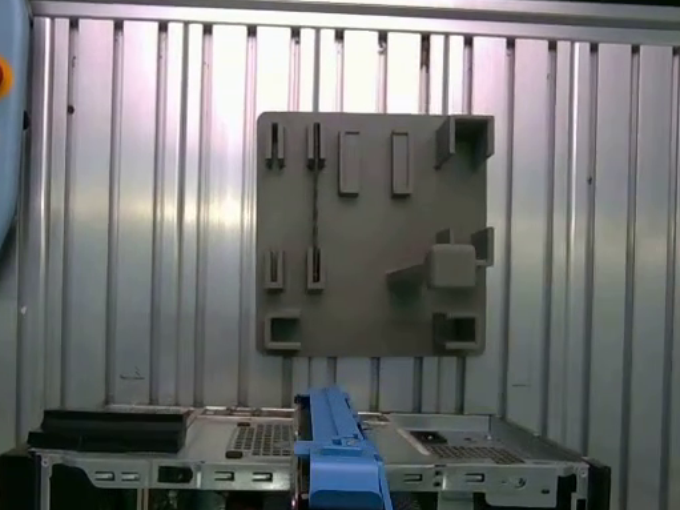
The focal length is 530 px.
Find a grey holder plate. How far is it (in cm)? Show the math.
Location: (377, 240)
Edges: (373, 356), (376, 115)
Span in pixels = √((376 - 373)² + (356 - 115)²) = 241 px
Physical span ≈ 21.6 cm
Depth = focal length · physical span / span in pixels = 530 · 21.6 / 241 = 47.5 cm
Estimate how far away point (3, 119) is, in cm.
42.9
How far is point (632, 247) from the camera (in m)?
0.498
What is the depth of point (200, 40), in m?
0.475
